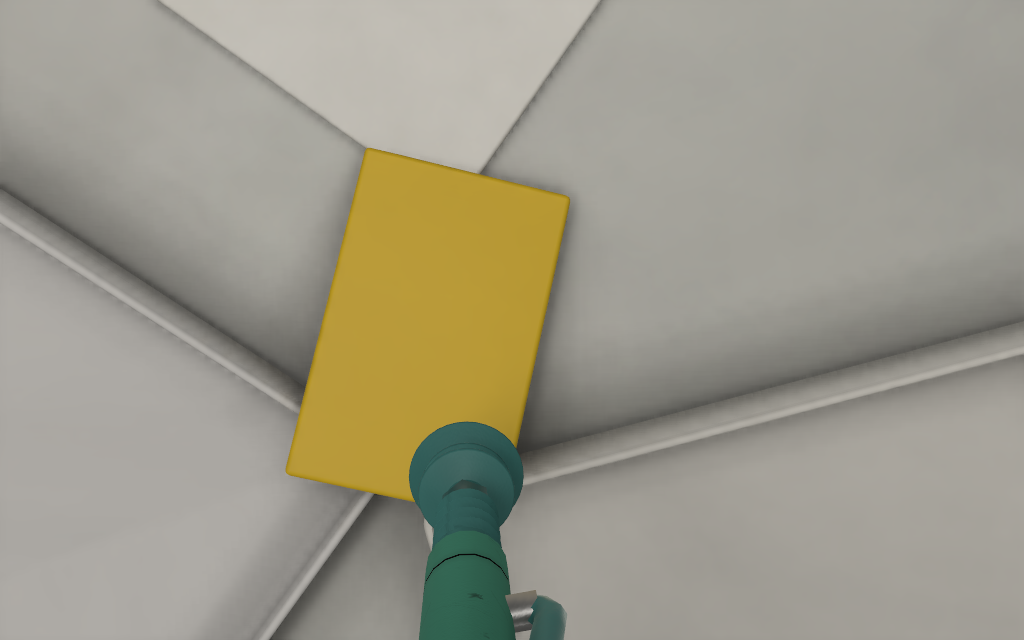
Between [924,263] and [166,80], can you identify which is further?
[924,263]

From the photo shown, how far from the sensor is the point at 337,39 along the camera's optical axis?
323mm

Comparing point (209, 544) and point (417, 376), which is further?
point (209, 544)

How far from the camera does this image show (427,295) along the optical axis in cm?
32.8

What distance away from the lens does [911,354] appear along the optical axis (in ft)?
1.162

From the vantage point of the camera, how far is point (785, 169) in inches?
13.65

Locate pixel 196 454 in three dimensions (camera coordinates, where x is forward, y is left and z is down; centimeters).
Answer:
(35.2, 14.1, 6.0)

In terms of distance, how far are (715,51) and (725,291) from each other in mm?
104

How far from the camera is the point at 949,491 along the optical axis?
1.228 feet

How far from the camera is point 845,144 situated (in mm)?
346

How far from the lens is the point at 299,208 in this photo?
339mm

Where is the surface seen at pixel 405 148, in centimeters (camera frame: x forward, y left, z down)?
(33.3, 4.5, -7.2)

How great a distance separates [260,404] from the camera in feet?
1.146

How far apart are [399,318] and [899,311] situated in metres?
0.227

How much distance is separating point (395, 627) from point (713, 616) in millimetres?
153

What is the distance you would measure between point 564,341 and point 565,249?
0.136 feet

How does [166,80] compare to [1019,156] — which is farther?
[1019,156]

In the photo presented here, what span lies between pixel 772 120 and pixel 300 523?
10.91 inches

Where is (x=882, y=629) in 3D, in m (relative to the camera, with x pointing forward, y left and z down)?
(0.386, -0.182, 0.152)

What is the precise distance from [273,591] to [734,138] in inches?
11.51

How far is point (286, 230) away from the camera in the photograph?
0.340 m
